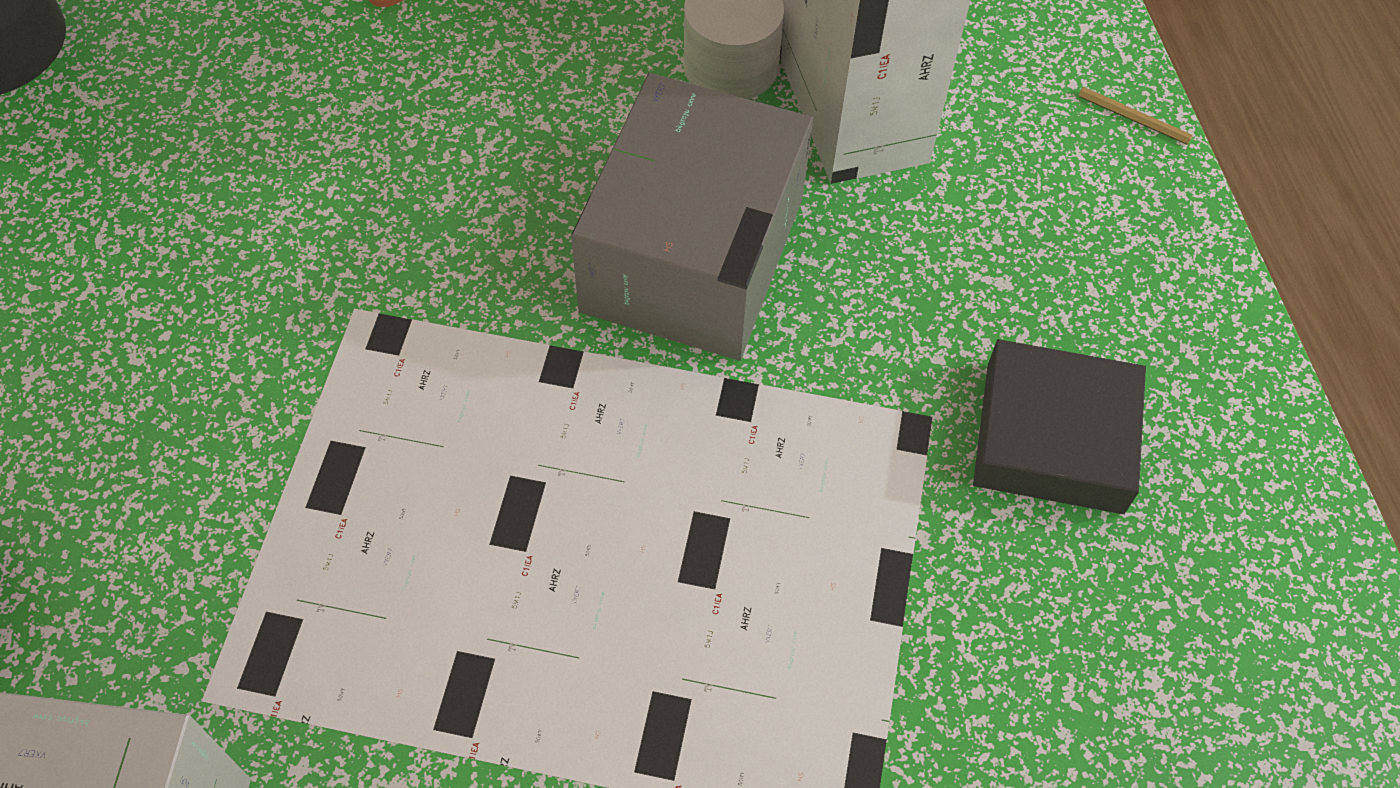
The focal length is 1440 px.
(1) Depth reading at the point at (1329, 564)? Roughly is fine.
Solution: 67 cm
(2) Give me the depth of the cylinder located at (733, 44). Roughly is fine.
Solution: 77 cm
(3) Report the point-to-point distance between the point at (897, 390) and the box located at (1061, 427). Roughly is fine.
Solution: 8 cm
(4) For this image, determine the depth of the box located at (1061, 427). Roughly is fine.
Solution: 68 cm
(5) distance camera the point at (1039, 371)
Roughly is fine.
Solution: 69 cm
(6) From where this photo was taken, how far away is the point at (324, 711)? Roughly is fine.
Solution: 63 cm
